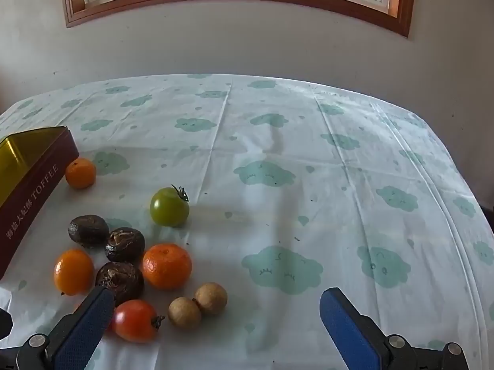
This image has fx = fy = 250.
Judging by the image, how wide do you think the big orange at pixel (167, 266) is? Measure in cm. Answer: Around 3.8 cm
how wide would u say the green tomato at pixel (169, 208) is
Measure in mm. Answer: Around 36 mm
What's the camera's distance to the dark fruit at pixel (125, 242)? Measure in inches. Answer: Around 7.8 in
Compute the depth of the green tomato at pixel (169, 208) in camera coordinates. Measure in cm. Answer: Around 21.6 cm
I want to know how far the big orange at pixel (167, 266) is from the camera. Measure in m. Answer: Around 0.175 m
